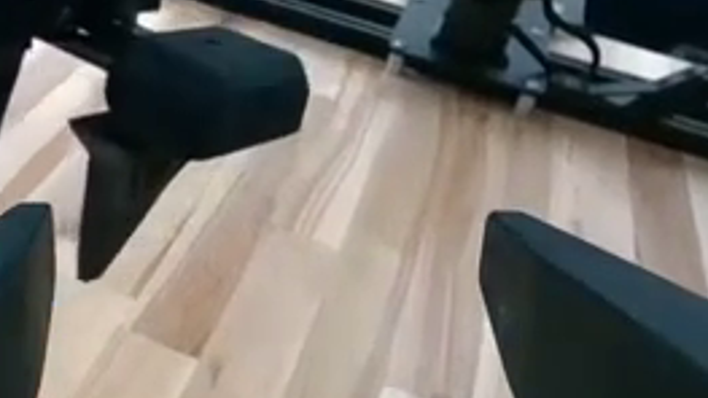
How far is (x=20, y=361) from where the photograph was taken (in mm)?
88

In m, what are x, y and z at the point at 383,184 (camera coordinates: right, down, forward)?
(0.018, -0.011, 0.593)

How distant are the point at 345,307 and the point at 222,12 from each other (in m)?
0.35

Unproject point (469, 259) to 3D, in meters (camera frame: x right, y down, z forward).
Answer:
(0.067, 0.035, 0.555)

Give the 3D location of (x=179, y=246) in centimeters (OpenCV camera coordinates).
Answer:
(-9.9, 2.7, 49.1)

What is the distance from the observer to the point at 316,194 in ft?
1.85

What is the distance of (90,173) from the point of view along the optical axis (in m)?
0.28

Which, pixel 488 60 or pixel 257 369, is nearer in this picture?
pixel 257 369

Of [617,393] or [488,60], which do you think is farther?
[488,60]

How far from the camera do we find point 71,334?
16.57 inches

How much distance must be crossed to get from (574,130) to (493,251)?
631 mm

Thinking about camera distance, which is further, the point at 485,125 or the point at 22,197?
the point at 485,125

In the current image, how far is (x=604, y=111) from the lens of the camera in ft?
2.40

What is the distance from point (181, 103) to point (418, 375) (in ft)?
0.87

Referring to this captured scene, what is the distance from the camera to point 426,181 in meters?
0.61

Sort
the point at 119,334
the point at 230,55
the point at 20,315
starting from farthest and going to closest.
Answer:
the point at 119,334
the point at 230,55
the point at 20,315

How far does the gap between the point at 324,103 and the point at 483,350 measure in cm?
24.1

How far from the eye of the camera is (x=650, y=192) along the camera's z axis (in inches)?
26.47

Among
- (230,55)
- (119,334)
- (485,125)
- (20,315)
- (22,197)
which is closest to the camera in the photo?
(20,315)

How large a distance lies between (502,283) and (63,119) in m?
0.49

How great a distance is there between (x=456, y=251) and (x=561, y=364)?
0.46 meters

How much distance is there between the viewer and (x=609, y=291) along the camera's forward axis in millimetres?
89

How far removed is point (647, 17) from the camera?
211.3 cm
